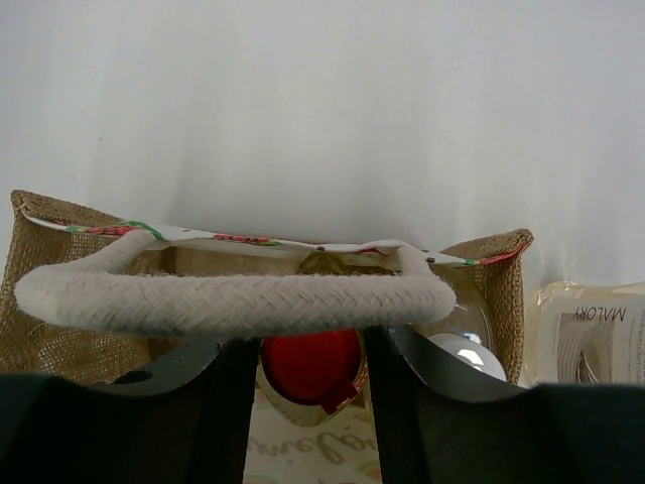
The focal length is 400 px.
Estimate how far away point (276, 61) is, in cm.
33.8
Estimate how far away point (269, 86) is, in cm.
33.4
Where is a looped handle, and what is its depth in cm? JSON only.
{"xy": [79, 292], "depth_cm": 6.2}
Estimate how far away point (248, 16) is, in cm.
34.3
